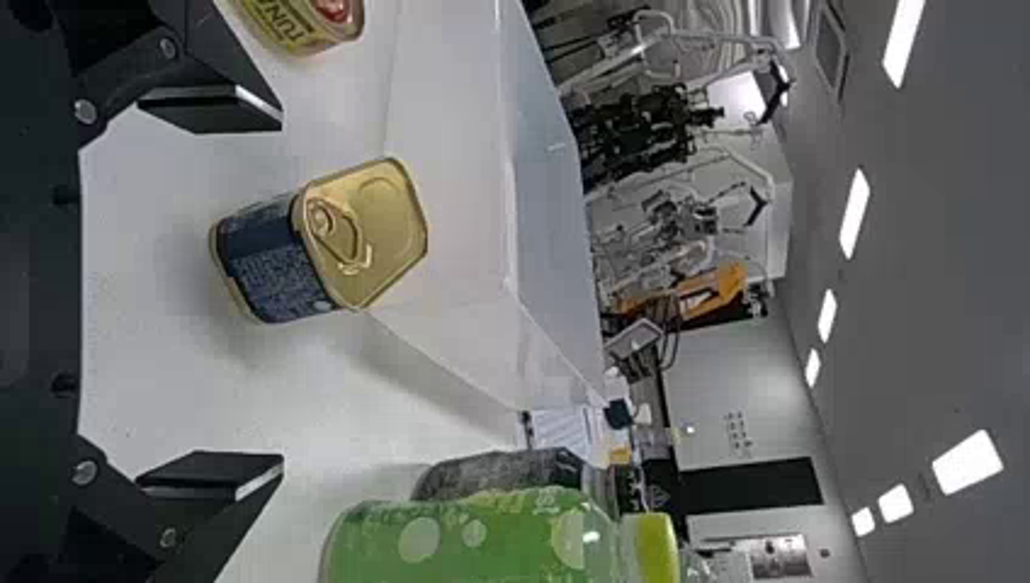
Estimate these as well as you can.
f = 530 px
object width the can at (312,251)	4.9 centimetres
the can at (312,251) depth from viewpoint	20.0 centimetres
